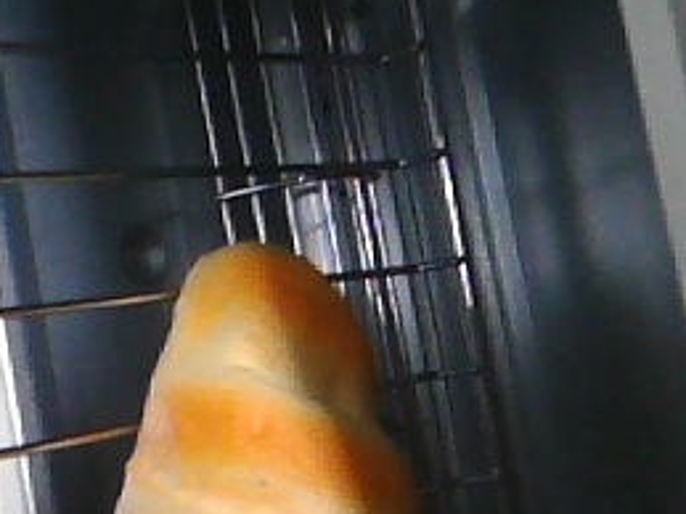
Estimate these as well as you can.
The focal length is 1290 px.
Quick one: depth of pixel x=276, y=459? approx. 0.199 m
Quick sanity check: pixel x=472, y=104 more than 0.28 m out from the camera? yep
In terms of distance to the camera, which is greater: pixel x=358, y=390 or pixel x=472, y=99? pixel x=472, y=99
Of pixel x=324, y=472 and pixel x=258, y=91, which sits deeper in the scene? pixel x=258, y=91
Can you tell how far pixel x=525, y=43 is from the camera? approx. 0.368 m
I'd like to know the distance between pixel x=472, y=104 and pixel x=258, y=91. approx. 0.073 m
